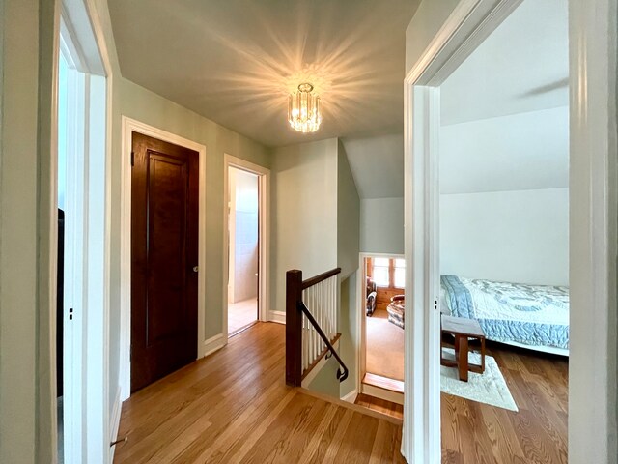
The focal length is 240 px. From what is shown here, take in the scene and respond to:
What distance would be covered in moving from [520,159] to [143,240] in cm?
462

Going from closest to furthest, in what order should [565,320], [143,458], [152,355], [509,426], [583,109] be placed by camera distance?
[583,109] < [143,458] < [509,426] < [152,355] < [565,320]

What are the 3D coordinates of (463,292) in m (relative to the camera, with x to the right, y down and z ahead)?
(1.99, 0.78, 3.15)

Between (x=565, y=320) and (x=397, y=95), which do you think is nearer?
(x=397, y=95)

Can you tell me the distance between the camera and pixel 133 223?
77.5 inches

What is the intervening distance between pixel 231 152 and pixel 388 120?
1.83m

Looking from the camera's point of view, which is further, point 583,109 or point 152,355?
point 152,355

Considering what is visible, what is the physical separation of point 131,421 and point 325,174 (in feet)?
9.86

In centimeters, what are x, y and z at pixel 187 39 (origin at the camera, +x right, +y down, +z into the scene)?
(-74, -118, 150)

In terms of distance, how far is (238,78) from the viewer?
1.90 metres

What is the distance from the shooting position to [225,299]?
111 inches

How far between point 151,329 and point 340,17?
2.64m

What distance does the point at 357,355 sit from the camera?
4.39 meters

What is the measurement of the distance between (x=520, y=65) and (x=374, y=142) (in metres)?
1.62

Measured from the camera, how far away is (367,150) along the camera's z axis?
11.1ft

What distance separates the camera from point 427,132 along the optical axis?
132cm

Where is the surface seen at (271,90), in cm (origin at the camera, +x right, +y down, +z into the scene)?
(-32, -120, 207)

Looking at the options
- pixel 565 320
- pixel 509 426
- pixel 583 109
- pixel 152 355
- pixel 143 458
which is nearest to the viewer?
pixel 583 109

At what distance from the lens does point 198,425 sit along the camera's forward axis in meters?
1.65

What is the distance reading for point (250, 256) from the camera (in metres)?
5.29

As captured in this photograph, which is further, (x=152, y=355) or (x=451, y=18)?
(x=152, y=355)

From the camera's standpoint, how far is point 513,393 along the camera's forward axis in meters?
2.10

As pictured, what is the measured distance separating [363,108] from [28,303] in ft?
8.53
